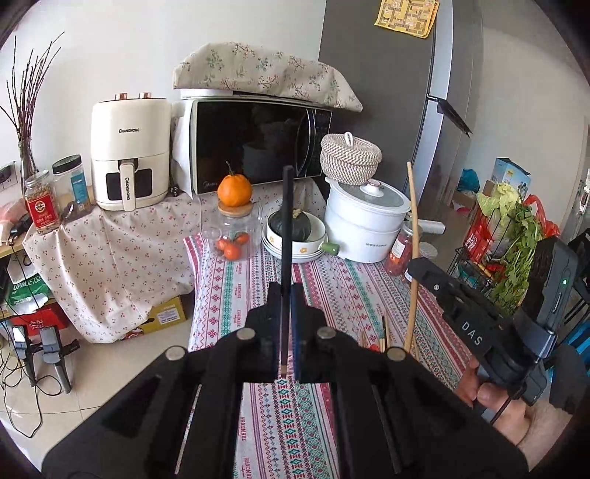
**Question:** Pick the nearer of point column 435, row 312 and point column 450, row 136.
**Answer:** point column 435, row 312

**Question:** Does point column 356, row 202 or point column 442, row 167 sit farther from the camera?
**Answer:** point column 442, row 167

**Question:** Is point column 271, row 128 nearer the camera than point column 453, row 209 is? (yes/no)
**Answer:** Yes

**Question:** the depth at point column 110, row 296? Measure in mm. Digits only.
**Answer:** 480

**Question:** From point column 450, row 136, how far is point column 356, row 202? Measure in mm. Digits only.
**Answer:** 568

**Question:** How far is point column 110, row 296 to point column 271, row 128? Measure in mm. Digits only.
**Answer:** 656

